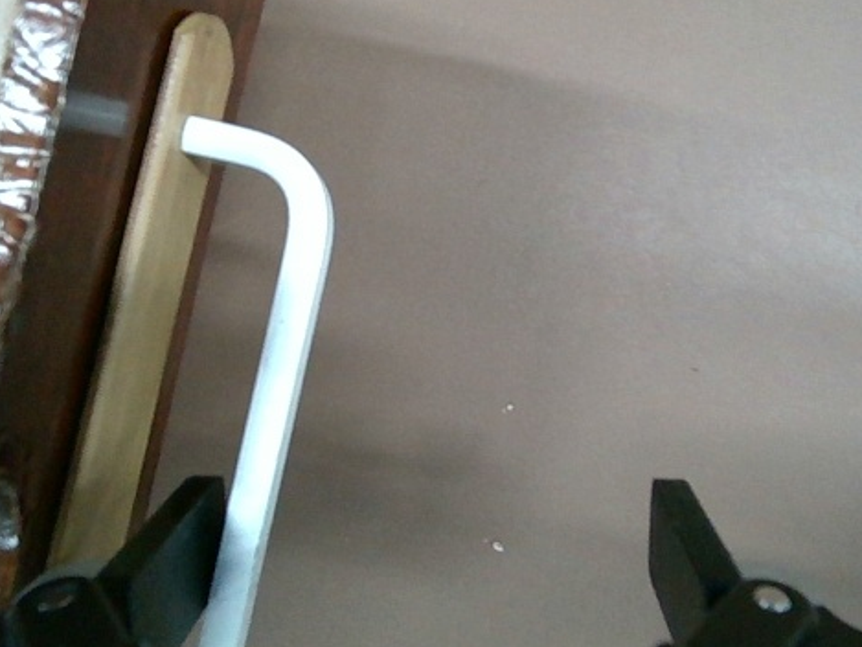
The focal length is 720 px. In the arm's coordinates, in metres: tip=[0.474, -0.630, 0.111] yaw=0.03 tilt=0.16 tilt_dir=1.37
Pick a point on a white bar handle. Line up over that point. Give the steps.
White bar handle: pixel (236, 146)
Spot straight below the gripper: (450, 423)
Gap right in the picture ≈ -0.038 m
Gap up in the picture ≈ 0.080 m
Picture right, in the arm's axes = (cos(yaw), sin(yaw)) = (cos(0.03), sin(0.03)) = (1.000, 0.030)
Picture up, in the arm's axes = (-sin(yaw), cos(yaw)) = (-0.030, 1.000)
Move = gap right * picture right + gap up * picture up = -0.038 * (1.000, 0.030) + 0.080 * (-0.030, 1.000) = (-0.040, 0.079) m
Goal = tip + move = (0.474, -0.630) + (-0.040, 0.079) = (0.434, -0.551) m
Distance to move = sqrt((-0.040)^2 + 0.079^2) = 0.089 m
Lined up before the move (within 0.02 m)? 0.089 >= 0.02, so no
